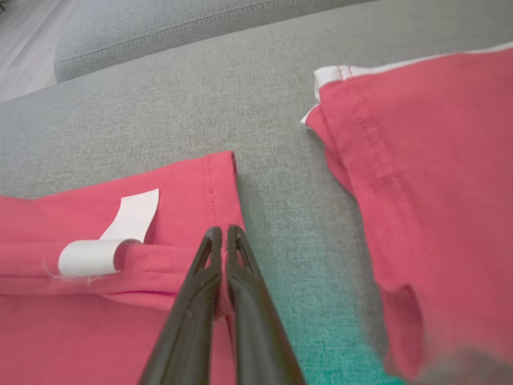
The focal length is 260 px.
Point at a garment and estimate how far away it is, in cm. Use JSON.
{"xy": [18, 324], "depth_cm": 13.2}
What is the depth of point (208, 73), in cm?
21.6
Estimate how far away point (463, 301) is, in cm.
6.6
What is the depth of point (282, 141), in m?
0.157
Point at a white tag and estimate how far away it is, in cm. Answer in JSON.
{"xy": [86, 255], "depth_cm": 10.0}
